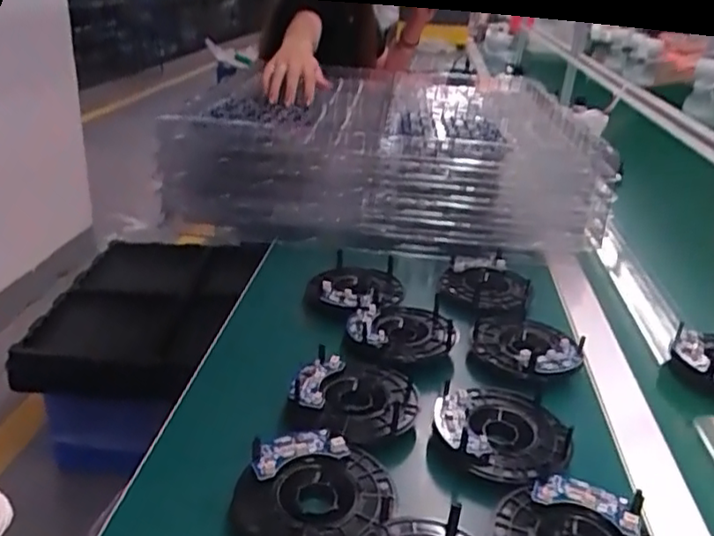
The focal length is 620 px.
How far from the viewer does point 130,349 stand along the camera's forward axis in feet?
3.92

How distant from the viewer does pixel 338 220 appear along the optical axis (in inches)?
29.03

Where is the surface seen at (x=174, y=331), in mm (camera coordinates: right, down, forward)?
(-374, 130, 1276)

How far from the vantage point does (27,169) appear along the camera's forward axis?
5.630 feet

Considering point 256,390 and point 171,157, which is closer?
point 256,390

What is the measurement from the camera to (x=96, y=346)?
3.976 ft

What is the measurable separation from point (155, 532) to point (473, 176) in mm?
510

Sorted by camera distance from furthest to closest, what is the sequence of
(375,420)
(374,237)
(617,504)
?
(374,237) > (375,420) > (617,504)

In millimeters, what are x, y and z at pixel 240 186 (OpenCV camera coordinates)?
(-150, -105, 796)

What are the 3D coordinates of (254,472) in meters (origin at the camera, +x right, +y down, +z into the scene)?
(-0.067, 0.133, 0.404)

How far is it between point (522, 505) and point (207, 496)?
20.6 centimetres

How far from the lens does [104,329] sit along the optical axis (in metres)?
1.24

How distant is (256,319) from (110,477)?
837 mm

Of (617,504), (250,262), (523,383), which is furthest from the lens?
(250,262)

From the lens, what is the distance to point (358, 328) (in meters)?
0.56

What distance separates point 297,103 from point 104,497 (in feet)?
2.84

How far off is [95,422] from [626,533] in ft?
3.57

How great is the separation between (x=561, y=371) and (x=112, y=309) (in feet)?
3.38

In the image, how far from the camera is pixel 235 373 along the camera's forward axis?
49.4 cm

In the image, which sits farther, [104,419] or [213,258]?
[213,258]

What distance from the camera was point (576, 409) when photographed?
1.664ft

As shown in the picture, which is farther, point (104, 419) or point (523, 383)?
point (104, 419)

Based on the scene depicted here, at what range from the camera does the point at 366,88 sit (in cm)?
113.3
